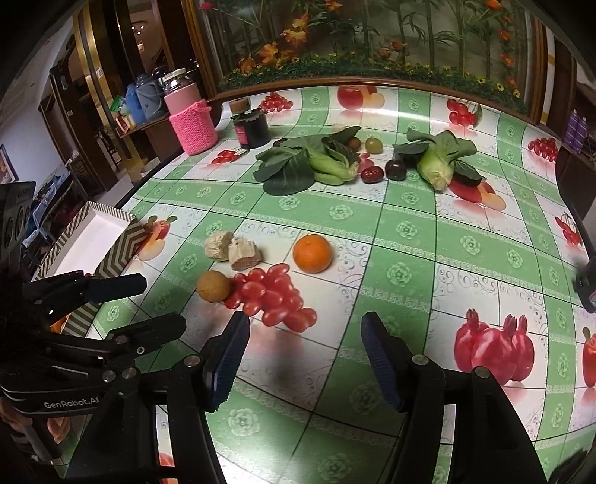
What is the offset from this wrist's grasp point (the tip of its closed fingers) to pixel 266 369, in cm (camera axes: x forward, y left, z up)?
(1.4, 2.7, -4.2)

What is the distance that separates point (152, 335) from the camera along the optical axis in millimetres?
104

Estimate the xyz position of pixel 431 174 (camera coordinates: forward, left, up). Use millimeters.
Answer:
(216, -142, 91)

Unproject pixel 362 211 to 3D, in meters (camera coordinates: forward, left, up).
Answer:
(0.223, -0.059, 0.045)

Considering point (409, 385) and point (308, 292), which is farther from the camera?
point (308, 292)

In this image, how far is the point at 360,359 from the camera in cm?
13.9

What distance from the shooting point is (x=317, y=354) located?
0.146 metres

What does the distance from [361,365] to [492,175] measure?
13.16 inches

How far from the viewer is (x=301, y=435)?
11.3 cm

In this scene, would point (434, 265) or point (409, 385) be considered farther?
point (434, 265)

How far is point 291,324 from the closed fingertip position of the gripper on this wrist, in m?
0.037

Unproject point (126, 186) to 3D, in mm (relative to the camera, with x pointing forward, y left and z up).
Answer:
(2340, 2445, 958)

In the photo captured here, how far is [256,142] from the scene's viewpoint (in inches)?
13.92

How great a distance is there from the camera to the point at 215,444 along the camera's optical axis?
4.32 inches

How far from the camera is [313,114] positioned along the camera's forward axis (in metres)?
0.396

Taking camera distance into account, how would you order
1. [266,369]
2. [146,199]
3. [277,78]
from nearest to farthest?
[266,369] → [146,199] → [277,78]

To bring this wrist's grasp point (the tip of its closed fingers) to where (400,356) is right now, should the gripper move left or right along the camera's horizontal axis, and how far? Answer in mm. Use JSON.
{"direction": "right", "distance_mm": 37}

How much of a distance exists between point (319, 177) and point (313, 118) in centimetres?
22.8

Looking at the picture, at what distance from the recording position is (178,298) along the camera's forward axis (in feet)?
0.622

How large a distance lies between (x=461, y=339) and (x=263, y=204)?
0.771 feet

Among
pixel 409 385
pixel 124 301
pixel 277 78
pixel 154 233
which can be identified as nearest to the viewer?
pixel 409 385

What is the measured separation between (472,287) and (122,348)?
247 mm

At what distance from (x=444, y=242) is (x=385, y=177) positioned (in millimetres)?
114

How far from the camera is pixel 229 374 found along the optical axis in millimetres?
78

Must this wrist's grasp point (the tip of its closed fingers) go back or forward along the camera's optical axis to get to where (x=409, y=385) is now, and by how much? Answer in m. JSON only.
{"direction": "back", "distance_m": 0.064}

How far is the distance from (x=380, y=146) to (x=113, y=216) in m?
0.422

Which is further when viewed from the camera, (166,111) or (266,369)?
(166,111)
